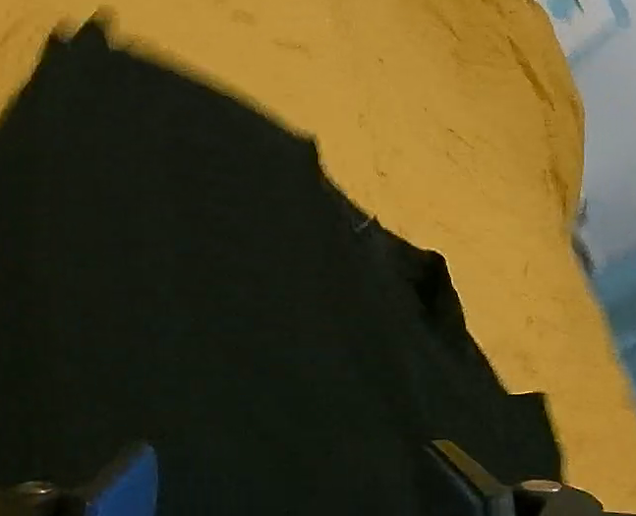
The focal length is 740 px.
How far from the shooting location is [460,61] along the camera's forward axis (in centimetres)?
147.2

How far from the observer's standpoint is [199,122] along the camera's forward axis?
418mm

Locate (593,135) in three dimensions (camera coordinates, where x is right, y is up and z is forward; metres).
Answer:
(0.884, 0.395, 2.216)

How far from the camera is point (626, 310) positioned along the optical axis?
2.33 meters

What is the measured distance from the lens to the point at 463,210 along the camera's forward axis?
893mm

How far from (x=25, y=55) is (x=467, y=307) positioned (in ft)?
1.63

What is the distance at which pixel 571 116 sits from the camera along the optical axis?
1766 mm

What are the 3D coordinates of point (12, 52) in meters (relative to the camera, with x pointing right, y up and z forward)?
(-0.155, 0.106, 0.342)

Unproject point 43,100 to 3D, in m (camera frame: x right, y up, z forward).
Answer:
(-0.131, 0.076, 0.329)

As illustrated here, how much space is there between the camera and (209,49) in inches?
21.08

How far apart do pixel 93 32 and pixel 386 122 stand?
18.66 inches

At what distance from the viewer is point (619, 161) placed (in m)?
2.27

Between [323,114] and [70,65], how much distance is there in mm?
336

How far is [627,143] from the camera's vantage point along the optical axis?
2216mm

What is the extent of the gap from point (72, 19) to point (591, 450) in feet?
2.45

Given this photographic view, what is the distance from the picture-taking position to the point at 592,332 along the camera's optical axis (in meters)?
1.19
